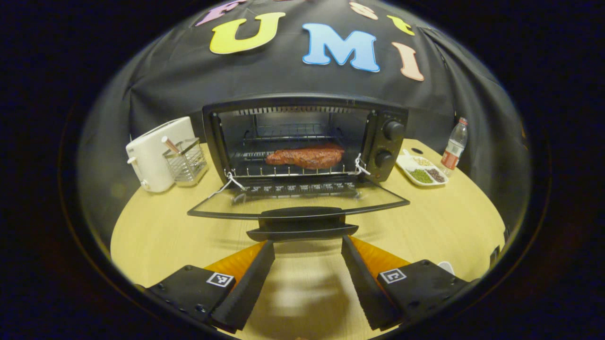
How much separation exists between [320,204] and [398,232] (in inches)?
6.32

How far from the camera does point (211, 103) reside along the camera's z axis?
7.23 inches

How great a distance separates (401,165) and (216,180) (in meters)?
0.51

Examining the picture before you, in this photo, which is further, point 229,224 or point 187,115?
point 187,115

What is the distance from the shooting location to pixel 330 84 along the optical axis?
51.8 cm

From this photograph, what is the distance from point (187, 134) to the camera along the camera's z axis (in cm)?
36.9

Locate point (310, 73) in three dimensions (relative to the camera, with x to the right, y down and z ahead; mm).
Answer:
(32, -453, 483)

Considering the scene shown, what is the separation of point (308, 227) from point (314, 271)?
8.9 cm

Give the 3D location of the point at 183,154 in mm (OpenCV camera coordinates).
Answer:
(-271, -48, 264)

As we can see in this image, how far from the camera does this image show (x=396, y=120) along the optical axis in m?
0.21

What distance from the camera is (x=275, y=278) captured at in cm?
15.1

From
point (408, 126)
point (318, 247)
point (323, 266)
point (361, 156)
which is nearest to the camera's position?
point (323, 266)

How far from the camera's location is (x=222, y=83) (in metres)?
0.44

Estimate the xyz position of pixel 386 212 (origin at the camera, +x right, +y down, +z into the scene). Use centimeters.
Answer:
(16.4, 8.7, 25.2)

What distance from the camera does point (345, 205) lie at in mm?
273

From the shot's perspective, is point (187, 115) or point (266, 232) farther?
point (187, 115)

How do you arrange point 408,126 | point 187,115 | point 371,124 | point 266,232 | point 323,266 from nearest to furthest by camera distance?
point 266,232 < point 323,266 < point 371,124 < point 187,115 < point 408,126

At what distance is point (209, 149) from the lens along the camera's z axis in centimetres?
23.2

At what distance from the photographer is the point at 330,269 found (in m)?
0.16

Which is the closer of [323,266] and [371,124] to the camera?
[323,266]

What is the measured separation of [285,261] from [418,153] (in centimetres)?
62.4

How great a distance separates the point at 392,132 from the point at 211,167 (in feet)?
1.54

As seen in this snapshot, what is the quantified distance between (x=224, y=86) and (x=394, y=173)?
70.0cm
